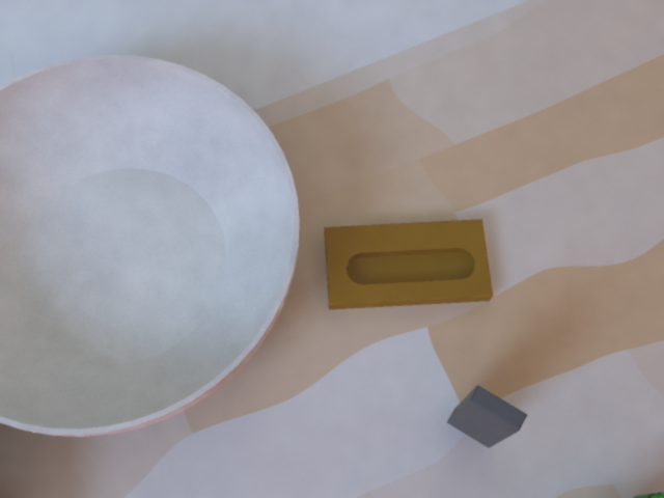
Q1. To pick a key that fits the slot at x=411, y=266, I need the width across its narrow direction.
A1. 1.6 centimetres.

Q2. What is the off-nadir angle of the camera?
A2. 21 degrees.

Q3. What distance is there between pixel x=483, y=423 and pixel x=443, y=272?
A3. 8.4 centimetres.

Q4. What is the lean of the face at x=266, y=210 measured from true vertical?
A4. 47 degrees.

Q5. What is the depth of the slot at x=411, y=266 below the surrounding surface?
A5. 0.6 centimetres.

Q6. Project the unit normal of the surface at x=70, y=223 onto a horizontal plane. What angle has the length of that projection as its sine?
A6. 0 degrees.

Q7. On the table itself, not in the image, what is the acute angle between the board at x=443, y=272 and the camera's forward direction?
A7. 86 degrees.

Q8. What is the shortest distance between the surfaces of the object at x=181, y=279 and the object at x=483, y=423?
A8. 8.2 centimetres.

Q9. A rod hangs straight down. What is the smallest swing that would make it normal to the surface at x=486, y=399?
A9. 0 degrees.

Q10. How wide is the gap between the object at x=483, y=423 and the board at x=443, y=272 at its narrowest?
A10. 4.9 centimetres.

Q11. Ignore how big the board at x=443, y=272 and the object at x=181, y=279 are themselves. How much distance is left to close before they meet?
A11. 2.2 centimetres.

